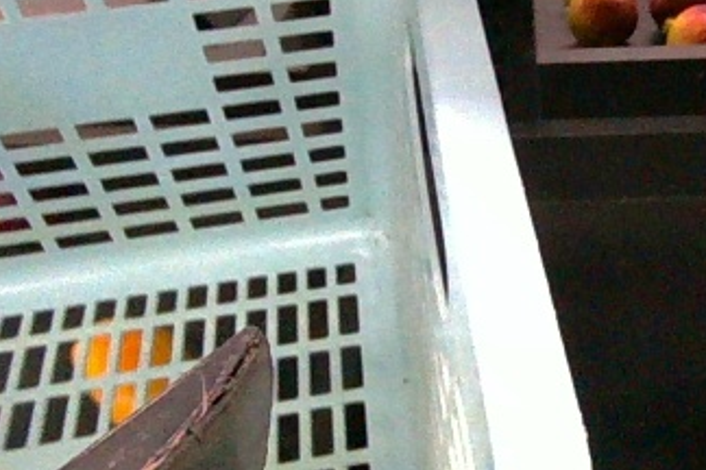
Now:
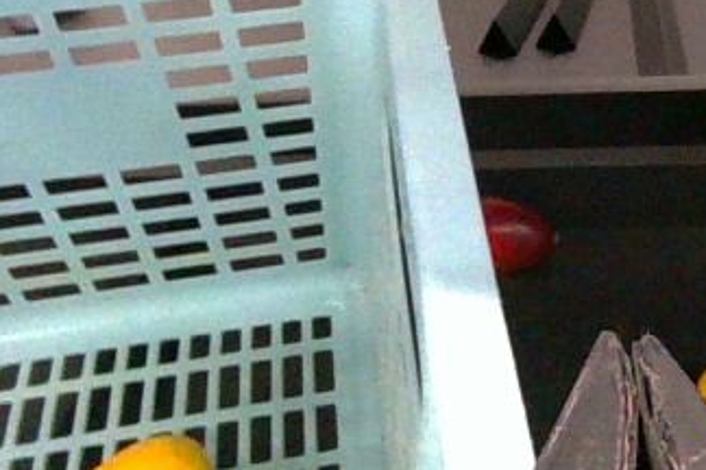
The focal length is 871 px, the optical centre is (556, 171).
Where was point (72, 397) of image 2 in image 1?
[104, 339]
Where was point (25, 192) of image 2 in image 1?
[58, 136]
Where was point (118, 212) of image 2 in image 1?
[148, 157]
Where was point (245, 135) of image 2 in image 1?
[270, 79]
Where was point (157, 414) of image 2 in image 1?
[187, 355]
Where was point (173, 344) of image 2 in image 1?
[201, 290]
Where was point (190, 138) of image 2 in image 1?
[217, 81]
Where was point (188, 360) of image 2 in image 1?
[216, 304]
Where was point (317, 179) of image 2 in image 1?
[340, 125]
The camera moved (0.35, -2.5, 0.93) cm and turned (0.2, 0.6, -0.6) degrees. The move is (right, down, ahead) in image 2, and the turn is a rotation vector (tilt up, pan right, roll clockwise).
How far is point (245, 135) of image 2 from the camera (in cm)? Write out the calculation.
Same point in image 1: (270, 79)
Lens distortion: small
With the camera's turn undone = (270, 79) rotated by (-0.2, -0.6, 0.6) degrees = (261, 79)
Parallax in y = 79 − 135 = -56 px
Pixels from centre = 79 − 171 = -92 px
Depth = (focal length × move down − pixels from centre × move ahead) / parallax = (871 × (-2.5) − (-92) × 0.93) / (-56) = (-2177.5 − (-85.56)) / (-56) = -2091.94 / (-56) = 37.4 cm
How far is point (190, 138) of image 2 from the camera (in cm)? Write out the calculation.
Same point in image 1: (217, 81)
Lens distortion: small
With the camera's turn undone = (217, 81) rotated by (-0.2, -0.6, 0.6) degrees = (208, 80)
Parallax in y = 80 − 138 = -58 px
Pixels from centre = 80 − 171 = -91 px
Depth = (focal length × move down − pixels from centre × move ahead) / parallax = (871 × (-2.5) − (-91) × 0.93) / (-58) = (-2177.5 − (-84.63)) / (-58) = -2092.87 / (-58) = 36.1 cm
